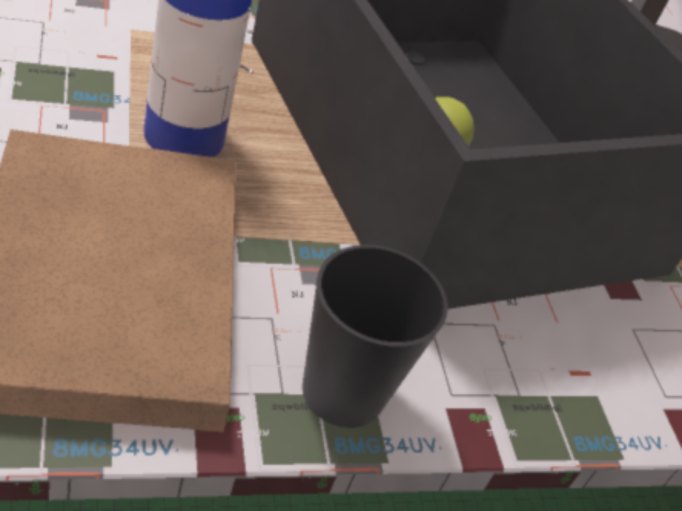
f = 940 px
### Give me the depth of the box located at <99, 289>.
That's 679 mm.

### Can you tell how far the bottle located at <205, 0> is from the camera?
About 736 mm.

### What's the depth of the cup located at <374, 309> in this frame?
That's 695 mm.

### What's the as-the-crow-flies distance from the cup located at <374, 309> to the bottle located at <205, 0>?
I'd say 277 mm.

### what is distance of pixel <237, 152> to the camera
Depth: 877 mm.

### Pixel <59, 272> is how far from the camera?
Pixel <59, 272> sits about 681 mm away.

